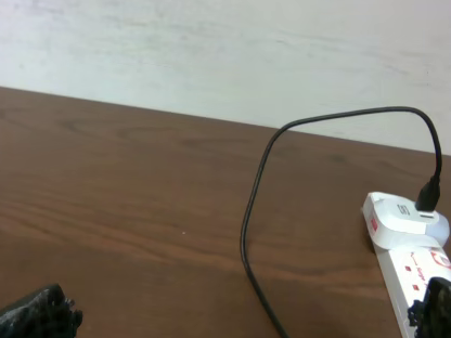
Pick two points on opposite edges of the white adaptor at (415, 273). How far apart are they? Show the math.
True size ≈ 6.3 cm
Opposite edges: (386, 283), (450, 263)
Apparent size = √((450 - 386)² + (283 - 263)²) = 67 px
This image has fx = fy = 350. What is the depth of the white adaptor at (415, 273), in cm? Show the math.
Depth = focal length · true size / apparent size = 350 · 6.3 / 67 = 32.9 cm
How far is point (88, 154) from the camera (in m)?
0.478
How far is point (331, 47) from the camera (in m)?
0.537
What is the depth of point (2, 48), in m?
0.608
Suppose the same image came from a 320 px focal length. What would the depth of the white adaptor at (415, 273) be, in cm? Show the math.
Depth = focal length · true size / apparent size = 320 · 6.3 / 67 = 30.1 cm
